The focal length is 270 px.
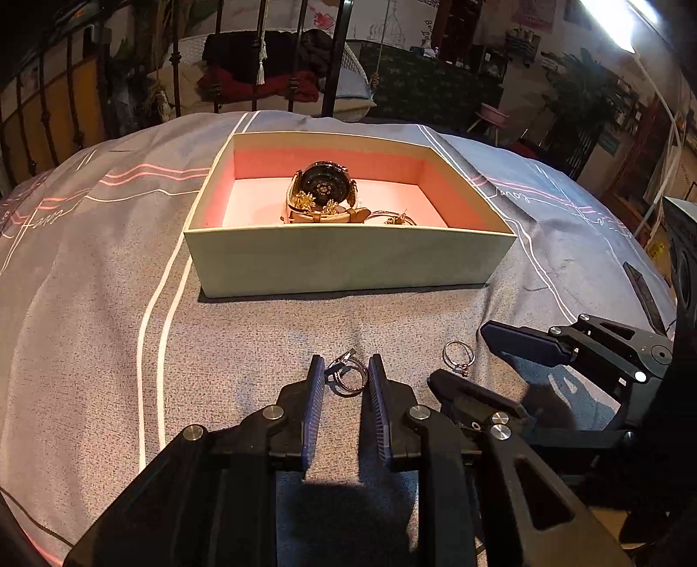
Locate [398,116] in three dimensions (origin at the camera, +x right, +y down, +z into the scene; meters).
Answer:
(0.458, -1.628, 2.034)

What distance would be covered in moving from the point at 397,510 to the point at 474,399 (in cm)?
5.9

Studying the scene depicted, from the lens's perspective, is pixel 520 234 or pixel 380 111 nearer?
pixel 520 234

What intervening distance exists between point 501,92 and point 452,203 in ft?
11.06

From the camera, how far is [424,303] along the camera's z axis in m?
0.16

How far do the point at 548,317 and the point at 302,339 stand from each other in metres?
0.18

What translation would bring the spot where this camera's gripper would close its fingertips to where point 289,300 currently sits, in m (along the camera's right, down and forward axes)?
(-0.032, -0.031, 0.017)

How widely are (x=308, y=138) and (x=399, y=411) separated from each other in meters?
0.23

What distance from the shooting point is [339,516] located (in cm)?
8.0

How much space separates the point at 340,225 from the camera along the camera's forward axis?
0.398 ft

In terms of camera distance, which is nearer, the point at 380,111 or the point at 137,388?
the point at 137,388

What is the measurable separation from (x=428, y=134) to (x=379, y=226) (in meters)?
0.39

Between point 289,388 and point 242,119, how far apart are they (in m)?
0.37

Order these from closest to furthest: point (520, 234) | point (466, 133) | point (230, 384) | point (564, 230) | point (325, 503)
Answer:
point (325, 503), point (230, 384), point (520, 234), point (564, 230), point (466, 133)

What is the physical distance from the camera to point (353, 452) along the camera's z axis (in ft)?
0.33

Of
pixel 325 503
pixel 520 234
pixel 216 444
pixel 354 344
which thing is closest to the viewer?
pixel 216 444

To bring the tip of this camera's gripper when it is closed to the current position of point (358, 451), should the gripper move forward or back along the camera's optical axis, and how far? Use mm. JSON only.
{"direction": "back", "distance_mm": 30}

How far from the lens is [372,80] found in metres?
1.10

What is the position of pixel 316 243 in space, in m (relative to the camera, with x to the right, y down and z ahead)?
(-0.015, -0.024, 0.126)

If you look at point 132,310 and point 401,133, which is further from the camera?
point 401,133

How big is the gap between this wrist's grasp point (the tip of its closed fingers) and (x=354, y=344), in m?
0.01

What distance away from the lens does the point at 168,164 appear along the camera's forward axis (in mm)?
216

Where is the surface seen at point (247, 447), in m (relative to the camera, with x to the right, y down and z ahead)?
(-0.028, 0.042, 0.062)

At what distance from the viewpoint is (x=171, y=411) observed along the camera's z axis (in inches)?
3.66

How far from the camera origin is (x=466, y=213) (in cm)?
20.1

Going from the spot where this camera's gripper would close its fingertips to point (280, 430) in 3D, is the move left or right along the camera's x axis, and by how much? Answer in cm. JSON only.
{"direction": "left", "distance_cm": 2.1}

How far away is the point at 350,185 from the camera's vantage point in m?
0.19
